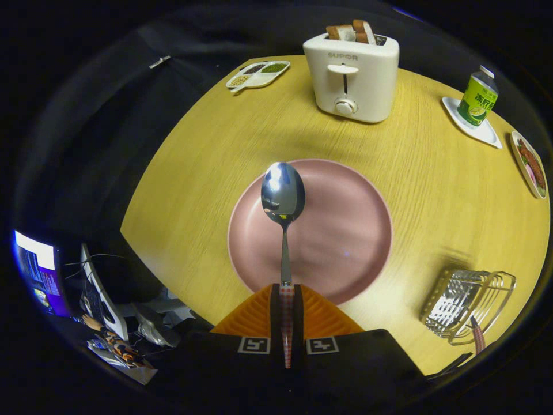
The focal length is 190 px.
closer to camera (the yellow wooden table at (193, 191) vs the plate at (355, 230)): the plate
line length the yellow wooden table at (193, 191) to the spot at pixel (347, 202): 26 cm
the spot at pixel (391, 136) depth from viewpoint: 24 cm
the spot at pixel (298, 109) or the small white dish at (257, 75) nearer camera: the spot at pixel (298, 109)
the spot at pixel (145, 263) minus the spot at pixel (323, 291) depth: 12 cm
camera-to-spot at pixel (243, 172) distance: 30 cm
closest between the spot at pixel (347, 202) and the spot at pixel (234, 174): the spot at pixel (347, 202)
